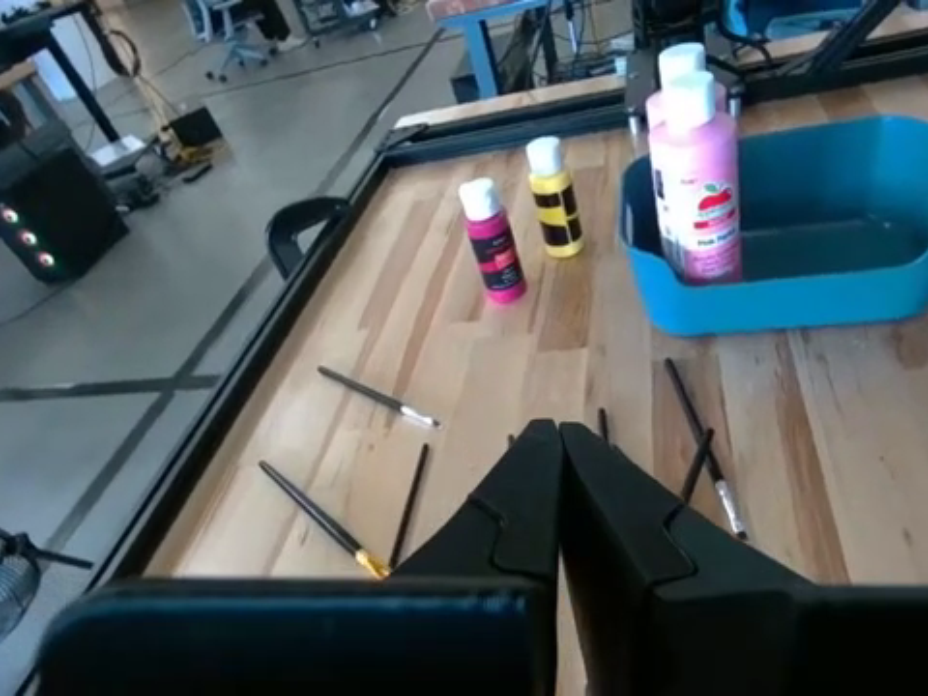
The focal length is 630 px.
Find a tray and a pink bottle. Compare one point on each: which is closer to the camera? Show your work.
Tray: at (861, 190), depth ≈ 45.8 cm
Pink bottle: at (695, 145), depth ≈ 34.6 cm
Compare the depths: 34.6 < 45.8
Closer: pink bottle
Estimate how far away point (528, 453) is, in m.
0.09
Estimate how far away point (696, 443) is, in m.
0.36
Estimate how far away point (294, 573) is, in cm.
36.5
